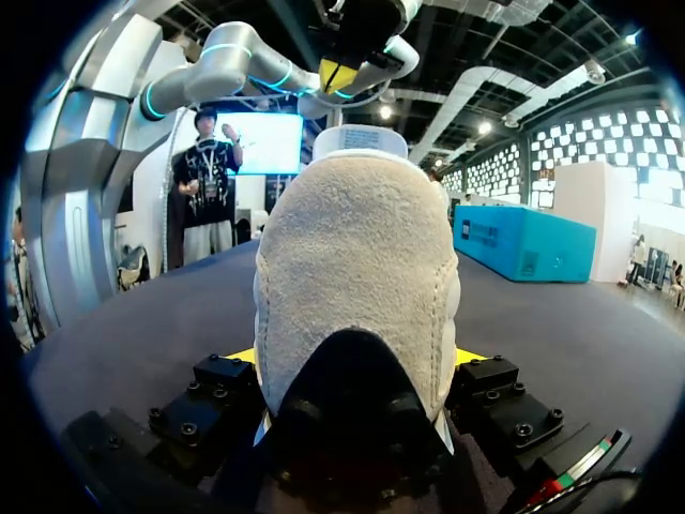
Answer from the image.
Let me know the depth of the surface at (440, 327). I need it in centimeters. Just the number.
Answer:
6.2
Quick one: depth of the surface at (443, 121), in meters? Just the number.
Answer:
4.927
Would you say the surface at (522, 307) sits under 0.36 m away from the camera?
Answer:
Yes
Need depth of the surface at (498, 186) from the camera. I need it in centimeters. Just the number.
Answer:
562.9
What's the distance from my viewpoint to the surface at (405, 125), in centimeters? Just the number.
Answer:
581.2
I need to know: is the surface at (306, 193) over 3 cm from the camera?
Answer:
Yes
